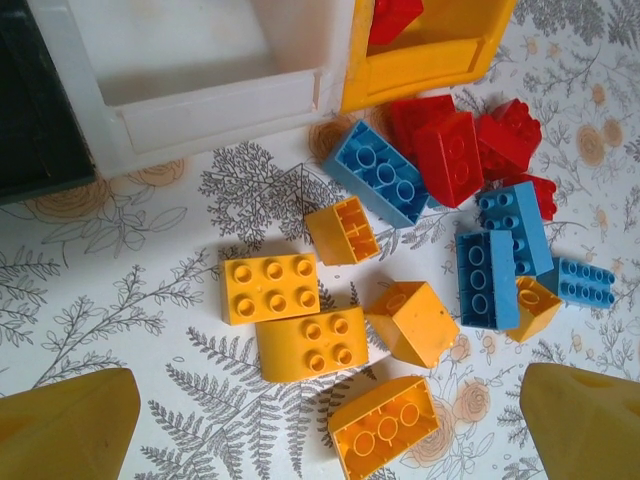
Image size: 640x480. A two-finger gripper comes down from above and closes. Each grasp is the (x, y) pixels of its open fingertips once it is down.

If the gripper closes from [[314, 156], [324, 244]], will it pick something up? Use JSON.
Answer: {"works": false, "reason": "finger_hits_object"}

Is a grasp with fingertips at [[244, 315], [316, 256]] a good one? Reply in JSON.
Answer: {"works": false, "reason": "finger_hits_object"}

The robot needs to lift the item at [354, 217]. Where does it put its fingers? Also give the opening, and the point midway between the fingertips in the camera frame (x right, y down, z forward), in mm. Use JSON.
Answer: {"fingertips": [[283, 257], [370, 213]], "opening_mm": 61, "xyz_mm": [3, -4, 220]}

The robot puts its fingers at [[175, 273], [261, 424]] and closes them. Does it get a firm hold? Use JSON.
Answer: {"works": false, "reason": "slips"}

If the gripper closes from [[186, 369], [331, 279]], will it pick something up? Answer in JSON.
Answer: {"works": false, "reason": "slips"}

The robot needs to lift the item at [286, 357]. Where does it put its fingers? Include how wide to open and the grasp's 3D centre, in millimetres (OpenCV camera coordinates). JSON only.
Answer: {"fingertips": [[263, 240], [308, 388]], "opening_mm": 85, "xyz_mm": [-20, 40, 212]}

